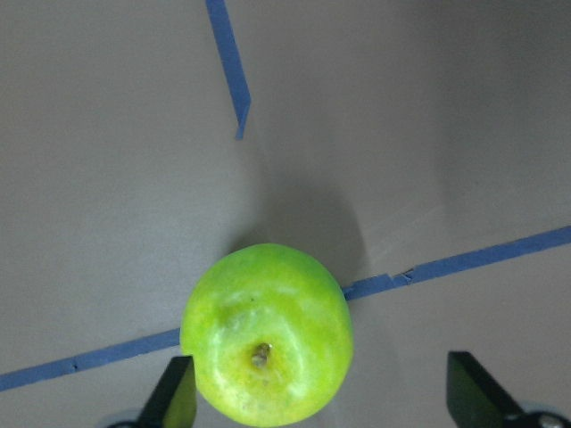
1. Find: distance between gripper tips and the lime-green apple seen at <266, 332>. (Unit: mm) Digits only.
25
